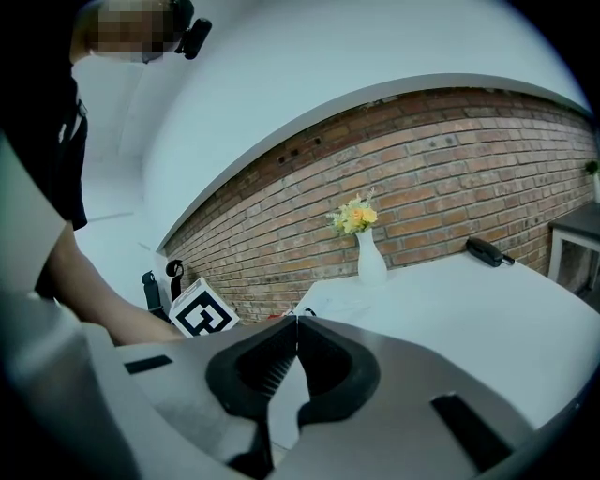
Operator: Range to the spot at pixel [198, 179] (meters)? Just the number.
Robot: 0.711
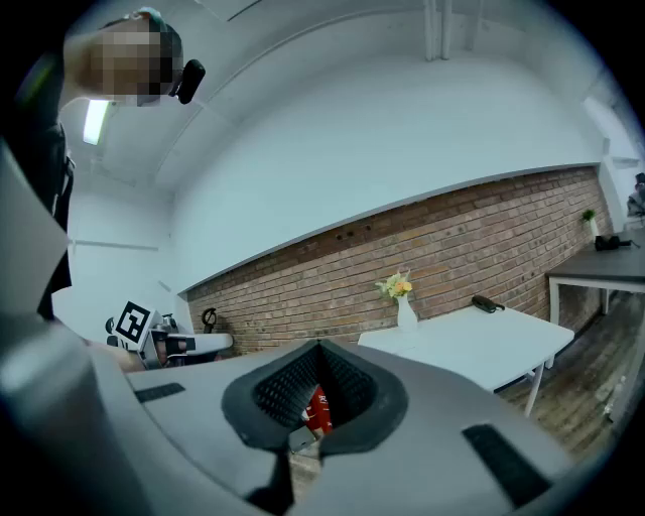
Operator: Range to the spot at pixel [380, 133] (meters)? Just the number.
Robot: 0.725
